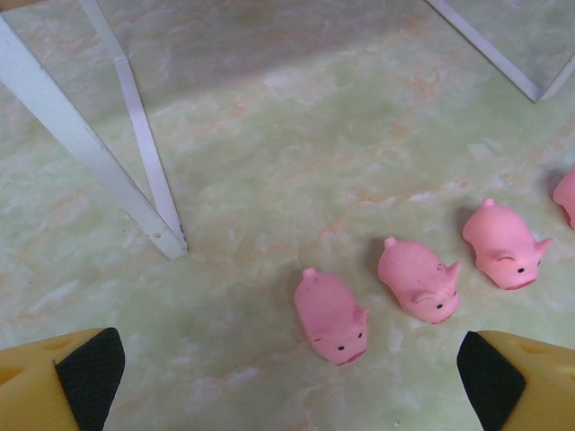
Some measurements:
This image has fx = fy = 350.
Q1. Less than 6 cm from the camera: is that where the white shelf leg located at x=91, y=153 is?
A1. No

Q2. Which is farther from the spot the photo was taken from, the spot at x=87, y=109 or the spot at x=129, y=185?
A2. spot at x=87, y=109

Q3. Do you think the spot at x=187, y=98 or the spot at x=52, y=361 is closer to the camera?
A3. spot at x=52, y=361

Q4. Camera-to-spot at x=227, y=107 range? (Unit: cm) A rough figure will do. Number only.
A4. 27

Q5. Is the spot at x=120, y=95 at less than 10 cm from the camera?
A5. No

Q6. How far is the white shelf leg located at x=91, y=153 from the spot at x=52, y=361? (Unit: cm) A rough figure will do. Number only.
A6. 8

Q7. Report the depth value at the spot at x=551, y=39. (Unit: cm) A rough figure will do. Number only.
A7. 29

